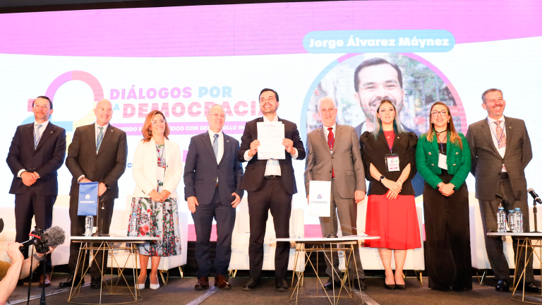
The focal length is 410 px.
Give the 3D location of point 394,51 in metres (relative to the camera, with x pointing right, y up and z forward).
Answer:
(1.49, 1.21, 4.98)

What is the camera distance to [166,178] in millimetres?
3750

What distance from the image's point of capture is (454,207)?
3521 millimetres

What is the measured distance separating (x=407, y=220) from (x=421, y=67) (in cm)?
218

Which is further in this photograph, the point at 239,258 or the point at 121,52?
the point at 121,52

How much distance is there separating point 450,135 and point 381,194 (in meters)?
0.79

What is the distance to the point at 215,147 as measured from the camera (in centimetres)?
386

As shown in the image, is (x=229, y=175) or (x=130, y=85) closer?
(x=229, y=175)

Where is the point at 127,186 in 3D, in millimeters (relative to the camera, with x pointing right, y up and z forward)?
(-1741, -406, 5012)

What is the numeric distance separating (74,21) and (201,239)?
11.7 ft

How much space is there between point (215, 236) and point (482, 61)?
12.5 feet

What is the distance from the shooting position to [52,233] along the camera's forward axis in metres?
2.12

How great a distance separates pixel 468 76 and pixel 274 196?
2975 mm

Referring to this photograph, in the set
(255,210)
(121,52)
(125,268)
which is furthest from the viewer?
(121,52)

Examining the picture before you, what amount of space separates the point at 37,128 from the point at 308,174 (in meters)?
2.70

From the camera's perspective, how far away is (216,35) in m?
5.23

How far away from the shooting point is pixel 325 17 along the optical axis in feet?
16.9

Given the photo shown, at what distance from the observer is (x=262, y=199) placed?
11.5 feet

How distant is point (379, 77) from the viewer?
495 cm

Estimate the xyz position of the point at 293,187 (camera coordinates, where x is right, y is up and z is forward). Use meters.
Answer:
(0.20, -0.30, 3.55)

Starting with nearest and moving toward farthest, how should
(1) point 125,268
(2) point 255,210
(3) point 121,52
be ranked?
(2) point 255,210, (1) point 125,268, (3) point 121,52

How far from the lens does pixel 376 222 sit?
360cm
